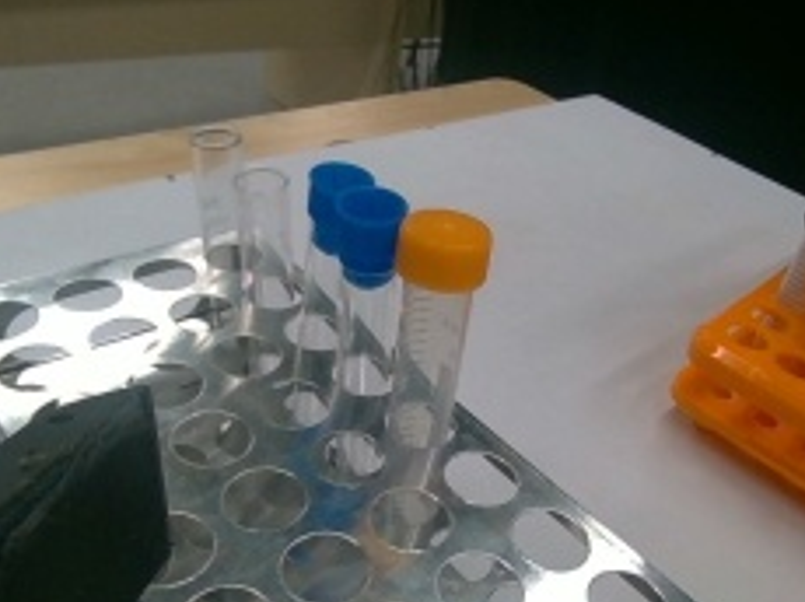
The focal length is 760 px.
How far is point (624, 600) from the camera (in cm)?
16.9
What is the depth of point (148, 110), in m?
2.054
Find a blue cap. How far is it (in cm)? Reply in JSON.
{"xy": [369, 204], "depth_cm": 17.7}
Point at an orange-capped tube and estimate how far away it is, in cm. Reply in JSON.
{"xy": [446, 239], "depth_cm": 16.3}
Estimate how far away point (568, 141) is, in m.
0.570
